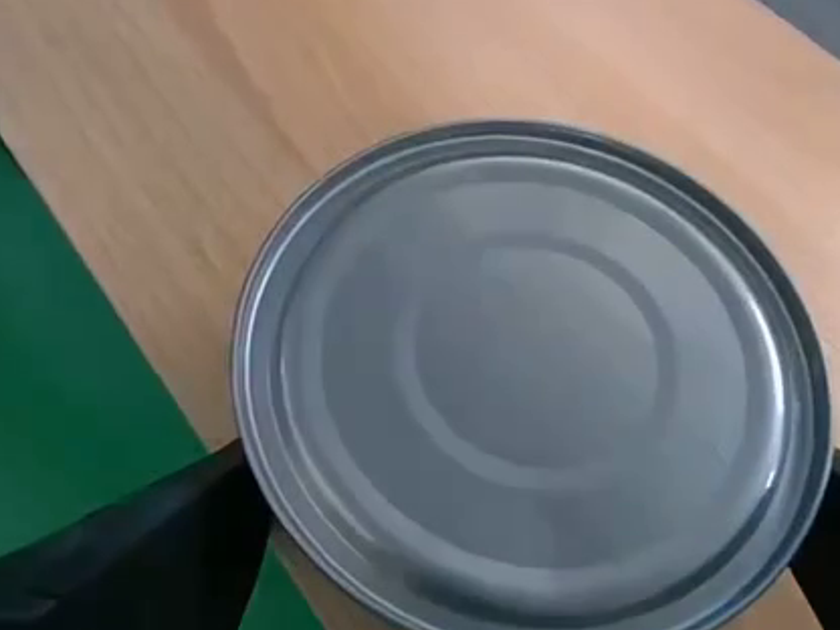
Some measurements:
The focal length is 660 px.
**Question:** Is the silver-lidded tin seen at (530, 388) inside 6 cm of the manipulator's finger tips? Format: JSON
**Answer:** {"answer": true}

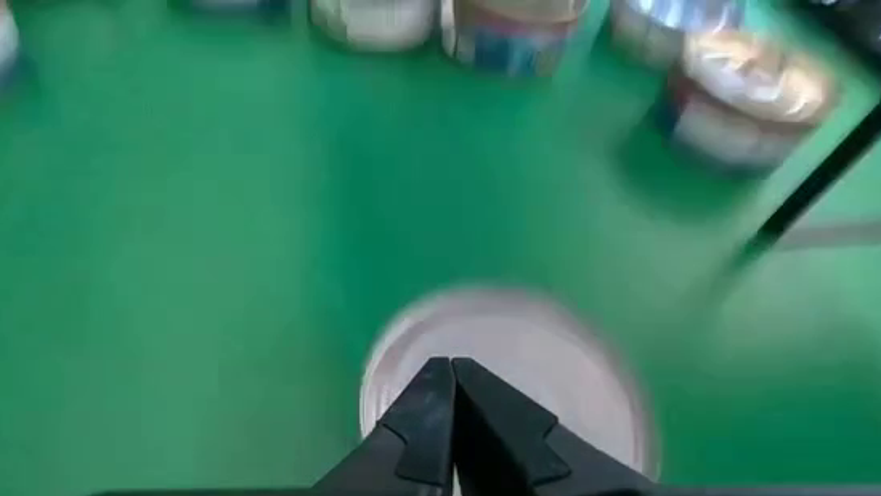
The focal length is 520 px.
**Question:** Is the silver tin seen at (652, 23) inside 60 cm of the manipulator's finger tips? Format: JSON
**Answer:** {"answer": true}

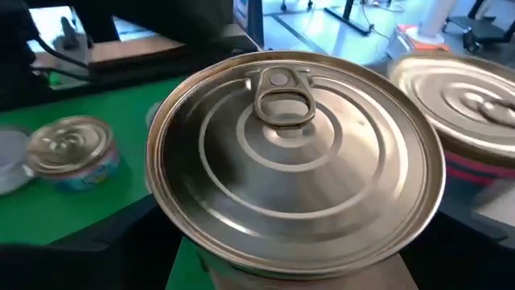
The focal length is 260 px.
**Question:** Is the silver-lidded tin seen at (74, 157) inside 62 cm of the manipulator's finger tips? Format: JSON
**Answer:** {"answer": true}

